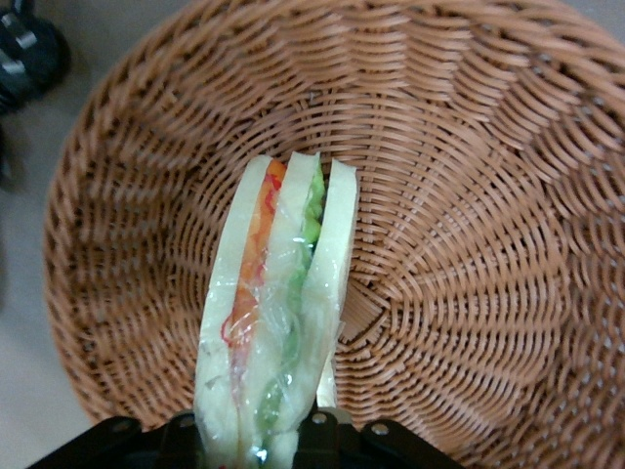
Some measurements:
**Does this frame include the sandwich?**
yep

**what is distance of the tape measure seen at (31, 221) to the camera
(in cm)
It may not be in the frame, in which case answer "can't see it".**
can't see it

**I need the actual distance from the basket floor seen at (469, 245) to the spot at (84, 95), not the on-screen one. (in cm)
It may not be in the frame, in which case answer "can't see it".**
22.3 centimeters

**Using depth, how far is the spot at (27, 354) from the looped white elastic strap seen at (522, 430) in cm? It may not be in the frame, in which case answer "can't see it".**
can't see it

